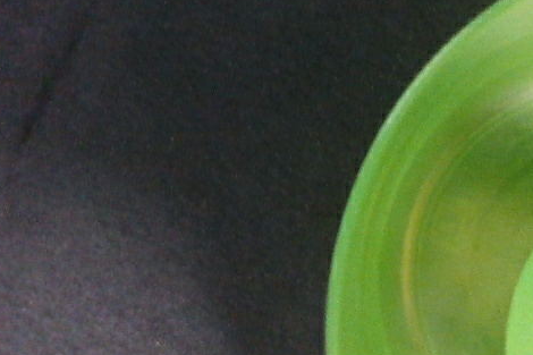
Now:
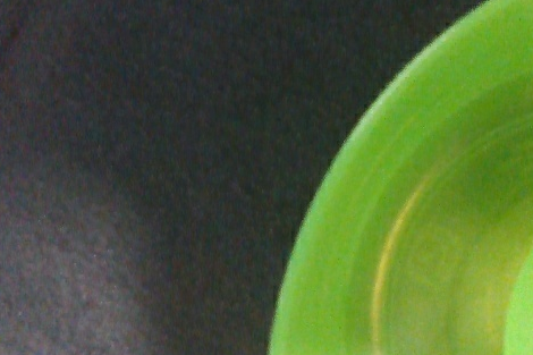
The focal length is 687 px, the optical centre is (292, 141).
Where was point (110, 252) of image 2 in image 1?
[166, 234]
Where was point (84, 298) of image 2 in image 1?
[145, 276]
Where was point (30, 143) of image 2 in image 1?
[91, 141]
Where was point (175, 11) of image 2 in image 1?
[214, 19]
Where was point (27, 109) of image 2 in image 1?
[87, 110]
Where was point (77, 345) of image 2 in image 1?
[140, 317]
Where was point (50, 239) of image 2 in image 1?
[112, 225]
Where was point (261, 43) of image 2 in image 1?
[292, 43]
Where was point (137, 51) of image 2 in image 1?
[183, 55]
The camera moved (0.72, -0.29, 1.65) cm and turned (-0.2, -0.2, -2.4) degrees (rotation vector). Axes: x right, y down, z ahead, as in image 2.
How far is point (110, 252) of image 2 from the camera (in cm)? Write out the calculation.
In image 1: (166, 234)
Lens distortion: small
Without the rotation = (166, 234) rotated by (0.2, 0.2, 2.4) degrees = (165, 226)
Disparity in x = 165 - 110 = 55 px
Pixels from centre = 165 - 292 = -127 px
Depth = (focal length · move right - pixels from centre · move ahead) / disparity = (687 · 0.72 - (-127) · 1.65) / 55 = (494.64 - (-209.55)) / 55 = 704.19 / 55 = 12.8 cm
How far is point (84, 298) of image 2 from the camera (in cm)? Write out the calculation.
In image 1: (145, 276)
Lens distortion: small
Without the rotation = (145, 276) rotated by (0.2, 0.2, 2.4) degrees = (142, 267)
Disparity in x = 142 - 84 = 58 px
Pixels from centre = 142 - 292 = -150 px
Depth = (focal length · move right - pixels from centre · move ahead) / disparity = (687 · 0.72 - (-150) · 1.65) / 58 = (494.64 - (-247.5)) / 58 = 742.14 / 58 = 12.8 cm
